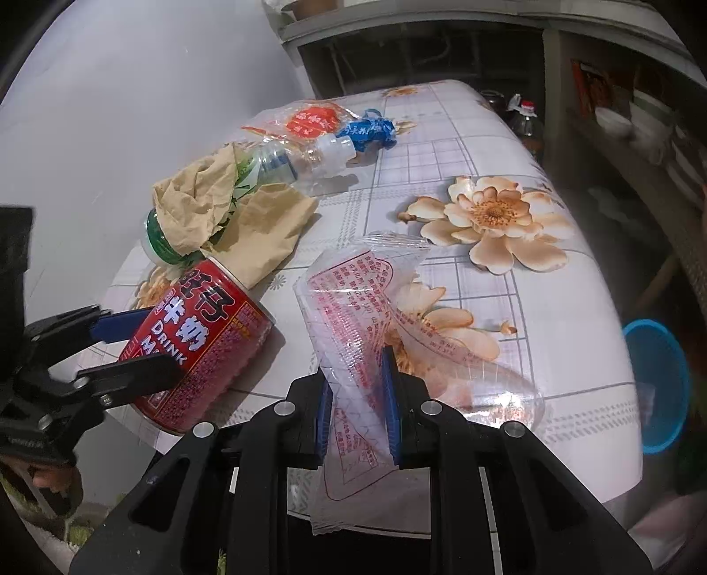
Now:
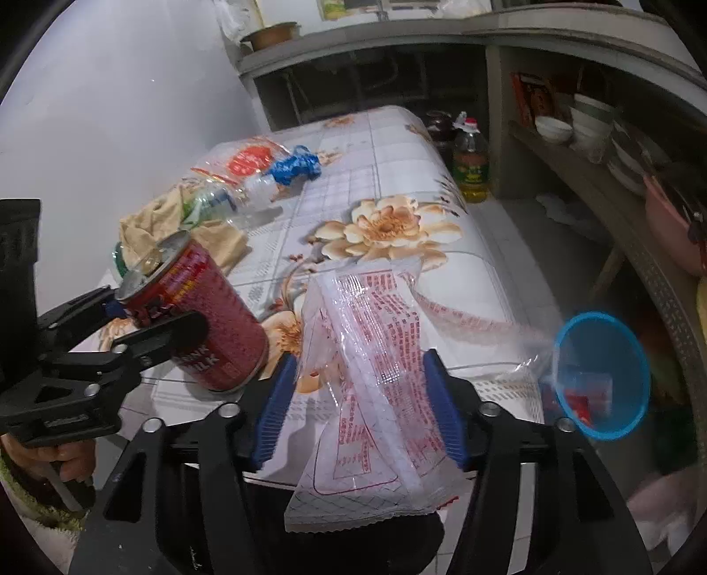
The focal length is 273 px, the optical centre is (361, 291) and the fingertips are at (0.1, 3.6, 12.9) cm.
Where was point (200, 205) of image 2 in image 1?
[260, 165]
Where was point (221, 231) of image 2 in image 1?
[284, 198]
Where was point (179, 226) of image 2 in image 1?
[232, 189]
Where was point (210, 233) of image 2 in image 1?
[270, 199]
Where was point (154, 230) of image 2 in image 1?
[198, 194]
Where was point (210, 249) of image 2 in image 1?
[271, 217]
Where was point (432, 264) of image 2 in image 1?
[555, 263]
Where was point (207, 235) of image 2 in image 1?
[267, 201]
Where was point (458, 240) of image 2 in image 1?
[573, 237]
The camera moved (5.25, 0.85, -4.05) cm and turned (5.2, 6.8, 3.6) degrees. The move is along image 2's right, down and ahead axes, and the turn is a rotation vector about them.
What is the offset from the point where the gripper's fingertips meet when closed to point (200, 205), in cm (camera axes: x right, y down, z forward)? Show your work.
Same point in image 1: (260, 165)
Lens distortion: too large to triangulate
Depth ≈ 23.8 cm
Right of the camera ≈ -16.8 cm
Down from the camera ≈ -9.0 cm
Offset = (right, down, depth) − fingertips = (-16.8, -9.0, 23.8) − (0.1, 3.6, 12.9) = (-16.9, -12.6, 10.9) cm
Is that point where the fingertips would close? no
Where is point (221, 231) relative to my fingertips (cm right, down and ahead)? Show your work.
Same point in image 1: (284, 198)
Lens distortion: too large to triangulate
Depth ≈ 25.0 cm
Right of the camera ≈ -14.5 cm
Down from the camera ≈ -6.2 cm
Offset = (right, down, depth) − fingertips = (-14.5, -6.2, 25.0) − (0.1, 3.6, 12.9) = (-14.6, -9.8, 12.1) cm
Is that point where the fingertips would close? no
